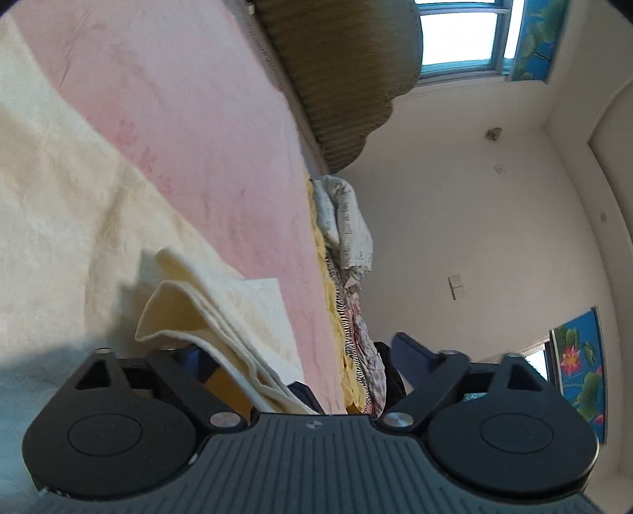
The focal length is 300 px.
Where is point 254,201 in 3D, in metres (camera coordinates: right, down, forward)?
(-0.077, -0.084, 0.380)

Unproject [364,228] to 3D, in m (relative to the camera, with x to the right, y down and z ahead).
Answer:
(0.202, -0.146, 1.155)

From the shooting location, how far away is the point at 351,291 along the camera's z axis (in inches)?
48.70

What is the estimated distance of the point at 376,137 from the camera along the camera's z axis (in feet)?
6.381

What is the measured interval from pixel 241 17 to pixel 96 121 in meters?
0.888

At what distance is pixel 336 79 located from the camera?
1387mm

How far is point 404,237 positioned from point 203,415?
2123mm

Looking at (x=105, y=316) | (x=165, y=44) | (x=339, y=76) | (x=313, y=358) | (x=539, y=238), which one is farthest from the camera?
(x=539, y=238)

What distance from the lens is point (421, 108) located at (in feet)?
5.618

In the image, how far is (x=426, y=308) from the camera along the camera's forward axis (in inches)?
74.23

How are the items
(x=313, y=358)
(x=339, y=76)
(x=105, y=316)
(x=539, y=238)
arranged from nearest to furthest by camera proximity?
1. (x=105, y=316)
2. (x=313, y=358)
3. (x=339, y=76)
4. (x=539, y=238)

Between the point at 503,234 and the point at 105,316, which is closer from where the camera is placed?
the point at 105,316

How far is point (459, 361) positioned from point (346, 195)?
98.0 cm

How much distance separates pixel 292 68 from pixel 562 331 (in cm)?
243.9

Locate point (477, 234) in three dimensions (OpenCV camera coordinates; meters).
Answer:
(1.193, -0.222, 1.909)

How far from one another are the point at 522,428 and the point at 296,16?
149.0 centimetres

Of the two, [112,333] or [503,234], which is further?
[503,234]

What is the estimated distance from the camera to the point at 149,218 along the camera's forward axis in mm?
150

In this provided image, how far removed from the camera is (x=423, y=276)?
195.0cm

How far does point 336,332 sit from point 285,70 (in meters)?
1.312

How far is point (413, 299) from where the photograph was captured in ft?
6.341

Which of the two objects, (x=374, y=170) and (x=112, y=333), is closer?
(x=112, y=333)

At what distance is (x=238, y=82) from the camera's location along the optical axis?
0.406 meters
